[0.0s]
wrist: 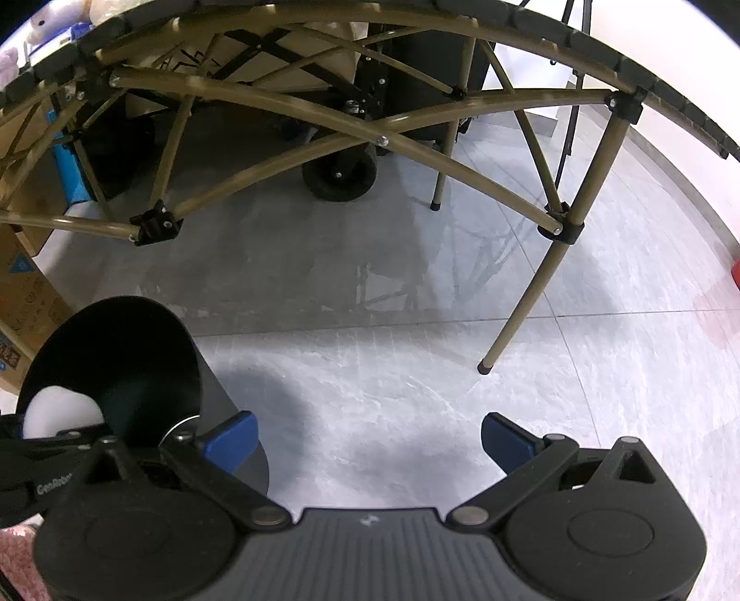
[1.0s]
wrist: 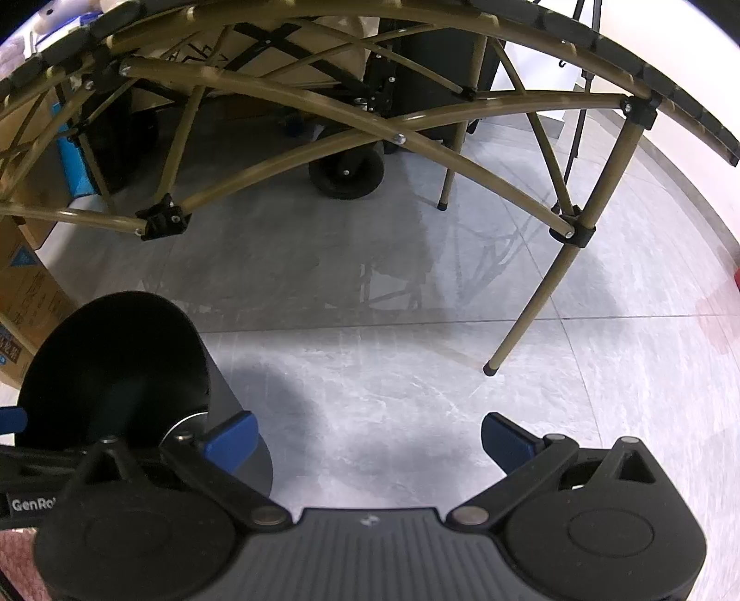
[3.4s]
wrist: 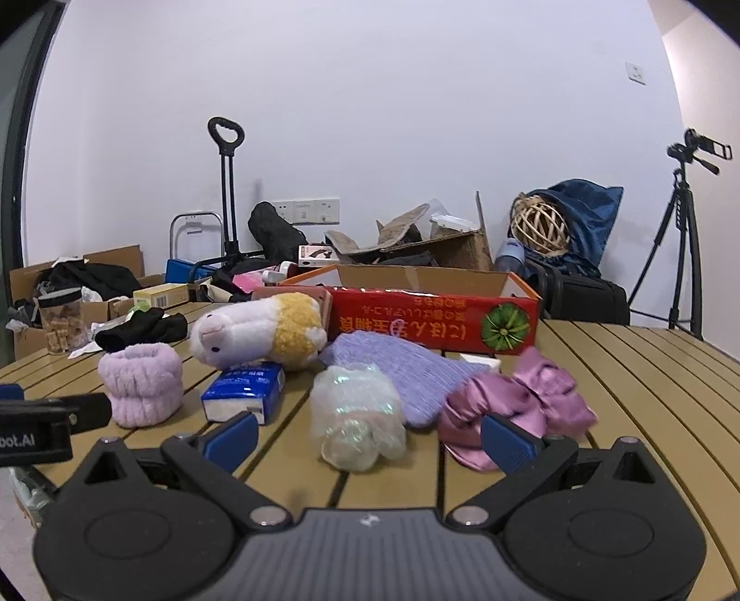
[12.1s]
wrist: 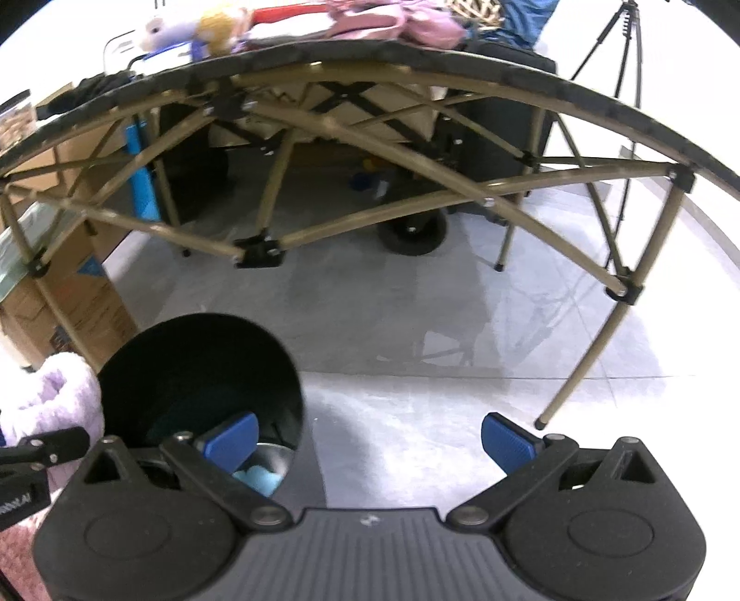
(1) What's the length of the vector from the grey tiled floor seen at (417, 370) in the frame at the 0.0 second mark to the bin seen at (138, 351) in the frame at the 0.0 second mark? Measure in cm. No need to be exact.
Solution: It comes to 41 centimetres.
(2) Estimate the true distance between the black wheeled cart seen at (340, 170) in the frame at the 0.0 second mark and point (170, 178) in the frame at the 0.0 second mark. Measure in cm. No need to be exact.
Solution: roughly 55 centimetres
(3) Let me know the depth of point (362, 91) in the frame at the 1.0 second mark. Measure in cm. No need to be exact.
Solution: It's about 58 centimetres away.
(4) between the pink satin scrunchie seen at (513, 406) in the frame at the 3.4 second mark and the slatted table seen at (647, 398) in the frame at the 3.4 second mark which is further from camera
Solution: The slatted table is further.
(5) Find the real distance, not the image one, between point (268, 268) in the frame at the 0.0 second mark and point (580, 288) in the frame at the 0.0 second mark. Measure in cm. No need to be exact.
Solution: Looks like 69 centimetres.
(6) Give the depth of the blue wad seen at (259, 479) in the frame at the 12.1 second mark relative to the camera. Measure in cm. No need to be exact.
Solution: It's 43 centimetres away.
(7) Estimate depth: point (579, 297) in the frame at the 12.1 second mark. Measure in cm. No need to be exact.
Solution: It's about 76 centimetres away.
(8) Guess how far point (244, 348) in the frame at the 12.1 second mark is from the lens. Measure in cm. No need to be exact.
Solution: Approximately 32 centimetres.
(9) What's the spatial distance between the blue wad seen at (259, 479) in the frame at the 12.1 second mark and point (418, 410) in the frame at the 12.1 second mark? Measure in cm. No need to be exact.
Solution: Estimated: 27 centimetres.
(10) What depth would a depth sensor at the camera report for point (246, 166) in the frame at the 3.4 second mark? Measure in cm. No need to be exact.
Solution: Approximately 116 centimetres.
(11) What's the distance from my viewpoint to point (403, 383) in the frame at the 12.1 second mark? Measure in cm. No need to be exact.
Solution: I'd say 59 centimetres.
